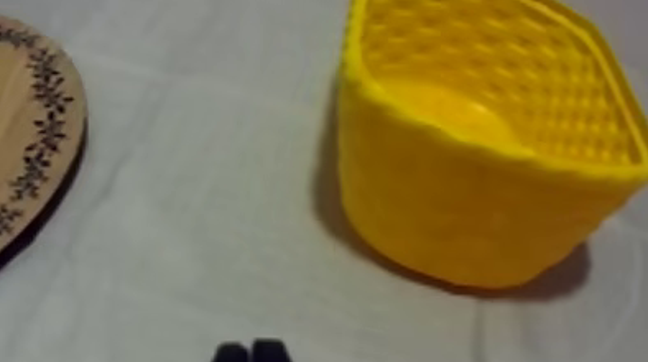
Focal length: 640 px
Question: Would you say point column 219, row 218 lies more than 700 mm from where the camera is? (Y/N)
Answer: N

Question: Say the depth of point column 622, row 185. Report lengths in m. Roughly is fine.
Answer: Its depth is about 0.29 m.

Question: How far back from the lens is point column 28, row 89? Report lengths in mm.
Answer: Approximately 389 mm.

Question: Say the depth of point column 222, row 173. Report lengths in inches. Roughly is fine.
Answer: 15 in from the camera.

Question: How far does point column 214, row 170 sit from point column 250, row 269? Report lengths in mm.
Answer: It comes to 78 mm.

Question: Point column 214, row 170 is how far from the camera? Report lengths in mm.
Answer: It's 387 mm away.

